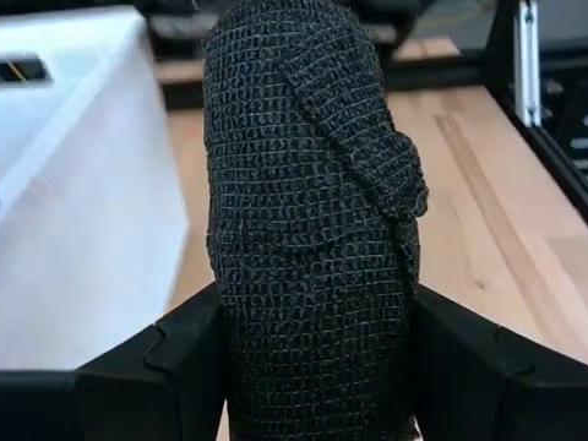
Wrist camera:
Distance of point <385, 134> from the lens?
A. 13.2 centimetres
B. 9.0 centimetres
B.
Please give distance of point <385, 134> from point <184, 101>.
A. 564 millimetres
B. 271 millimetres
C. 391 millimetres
A.
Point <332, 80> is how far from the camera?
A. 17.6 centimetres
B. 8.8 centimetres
B.
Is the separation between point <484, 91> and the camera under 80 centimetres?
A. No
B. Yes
B.
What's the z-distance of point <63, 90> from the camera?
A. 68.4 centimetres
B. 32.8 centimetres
B.
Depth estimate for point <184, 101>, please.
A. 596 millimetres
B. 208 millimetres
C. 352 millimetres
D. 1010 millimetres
A.
